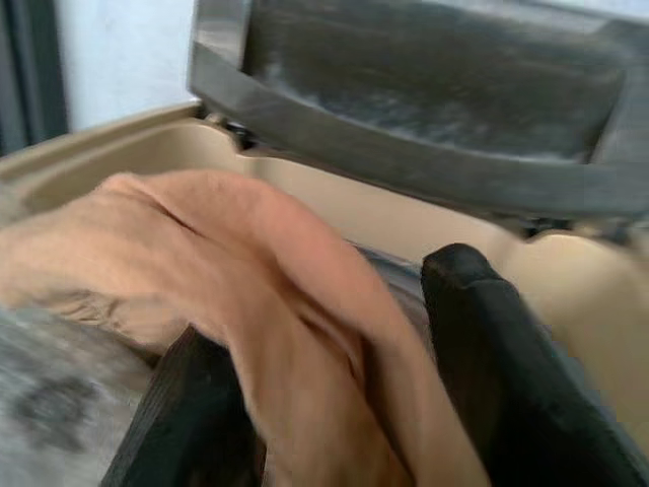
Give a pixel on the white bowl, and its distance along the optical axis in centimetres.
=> I can't spot any white bowl.
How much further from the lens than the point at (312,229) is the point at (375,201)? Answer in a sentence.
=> It's 32.9 centimeters farther away.
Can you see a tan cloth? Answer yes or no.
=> Yes.
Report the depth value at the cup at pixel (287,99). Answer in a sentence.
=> I'd need a view that shows the cup, and this one doesn't.
